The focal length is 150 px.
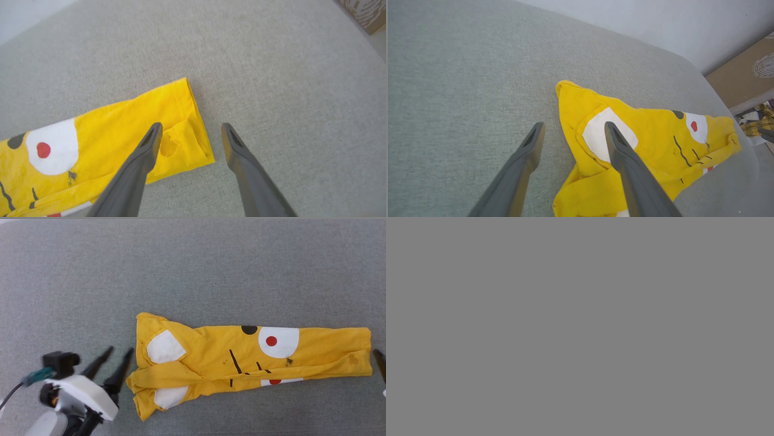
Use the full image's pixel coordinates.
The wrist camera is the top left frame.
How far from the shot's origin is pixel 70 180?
0.556 feet

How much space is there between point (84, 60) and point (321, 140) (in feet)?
1.06

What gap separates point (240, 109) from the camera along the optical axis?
16.4 cm

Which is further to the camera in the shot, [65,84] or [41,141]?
[65,84]

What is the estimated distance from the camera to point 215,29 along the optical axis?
7.66 inches

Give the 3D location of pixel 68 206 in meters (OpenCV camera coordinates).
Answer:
(-0.137, 0.110, 0.159)

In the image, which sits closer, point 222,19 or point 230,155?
point 230,155

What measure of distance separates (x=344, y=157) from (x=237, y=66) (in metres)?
0.14

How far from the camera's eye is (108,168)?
165 mm

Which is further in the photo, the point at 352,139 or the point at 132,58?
the point at 132,58

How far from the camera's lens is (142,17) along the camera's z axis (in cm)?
22.7

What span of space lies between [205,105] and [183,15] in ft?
0.46

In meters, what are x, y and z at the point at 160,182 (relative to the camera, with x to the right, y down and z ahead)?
(-0.034, 0.084, 0.166)

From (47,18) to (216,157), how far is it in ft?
1.34

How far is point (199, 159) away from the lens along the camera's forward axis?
0.482ft

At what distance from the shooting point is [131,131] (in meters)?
0.16

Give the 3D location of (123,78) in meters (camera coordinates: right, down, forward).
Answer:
(-0.090, -0.039, 0.196)

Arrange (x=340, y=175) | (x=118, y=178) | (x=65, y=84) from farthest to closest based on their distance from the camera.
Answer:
(x=65, y=84), (x=340, y=175), (x=118, y=178)

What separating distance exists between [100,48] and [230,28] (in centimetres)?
19.1

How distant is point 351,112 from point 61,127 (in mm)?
336

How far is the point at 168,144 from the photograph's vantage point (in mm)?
149

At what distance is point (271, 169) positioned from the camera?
0.493 feet

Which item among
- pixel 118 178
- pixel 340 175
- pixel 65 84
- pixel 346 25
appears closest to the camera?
pixel 118 178
